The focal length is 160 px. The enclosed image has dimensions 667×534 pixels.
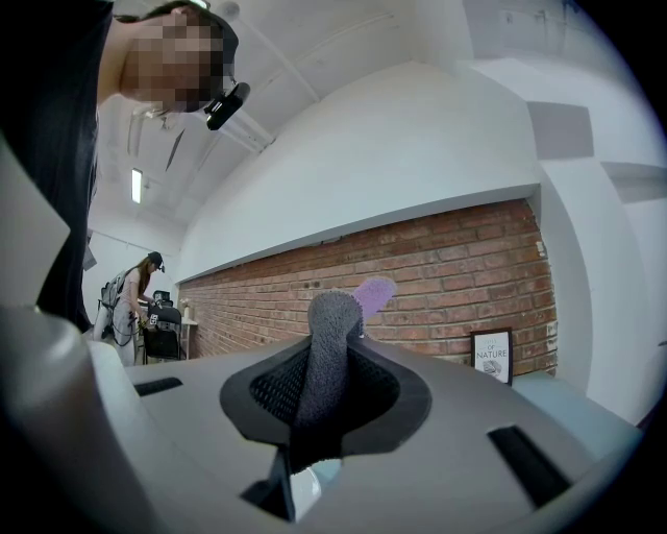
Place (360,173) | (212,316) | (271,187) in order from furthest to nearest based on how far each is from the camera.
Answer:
1. (212,316)
2. (271,187)
3. (360,173)

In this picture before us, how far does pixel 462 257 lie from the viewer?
1.669ft

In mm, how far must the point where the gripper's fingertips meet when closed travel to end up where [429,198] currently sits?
622

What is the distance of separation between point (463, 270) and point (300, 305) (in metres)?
0.81

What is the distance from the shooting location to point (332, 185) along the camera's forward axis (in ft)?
2.58

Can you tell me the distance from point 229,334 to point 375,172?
1.68m

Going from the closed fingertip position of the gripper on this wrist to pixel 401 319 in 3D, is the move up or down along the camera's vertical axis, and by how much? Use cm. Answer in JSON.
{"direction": "down", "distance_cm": 18.6}

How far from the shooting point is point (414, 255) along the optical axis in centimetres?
61.8

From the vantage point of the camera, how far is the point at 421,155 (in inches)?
21.77

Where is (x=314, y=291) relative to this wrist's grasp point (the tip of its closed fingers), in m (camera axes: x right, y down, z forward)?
(-0.072, 0.115, 0.745)

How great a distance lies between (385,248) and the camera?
696mm

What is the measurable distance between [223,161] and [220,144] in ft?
1.01

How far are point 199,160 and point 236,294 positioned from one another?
2.34 meters

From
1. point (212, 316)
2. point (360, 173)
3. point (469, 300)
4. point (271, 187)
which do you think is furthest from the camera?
point (212, 316)

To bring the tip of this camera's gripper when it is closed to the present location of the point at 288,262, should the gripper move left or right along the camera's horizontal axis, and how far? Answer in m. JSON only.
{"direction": "left", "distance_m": 0.261}

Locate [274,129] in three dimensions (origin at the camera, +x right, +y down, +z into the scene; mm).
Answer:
(-688, -1674, 1606)

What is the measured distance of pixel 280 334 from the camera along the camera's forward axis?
35.78 inches

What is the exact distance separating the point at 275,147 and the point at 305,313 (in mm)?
1648

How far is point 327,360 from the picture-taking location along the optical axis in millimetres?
91

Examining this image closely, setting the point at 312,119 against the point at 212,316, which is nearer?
the point at 312,119

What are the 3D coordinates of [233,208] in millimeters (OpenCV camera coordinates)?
(-1039, -580, 1531)

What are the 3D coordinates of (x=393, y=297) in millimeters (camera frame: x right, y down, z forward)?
(272, 155, 623)

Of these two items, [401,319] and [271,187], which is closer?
[401,319]

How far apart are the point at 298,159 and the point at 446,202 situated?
3.422 feet

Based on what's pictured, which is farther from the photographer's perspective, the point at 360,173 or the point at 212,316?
the point at 212,316

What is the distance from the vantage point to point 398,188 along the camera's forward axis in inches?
22.93

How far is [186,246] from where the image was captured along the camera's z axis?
2980 millimetres
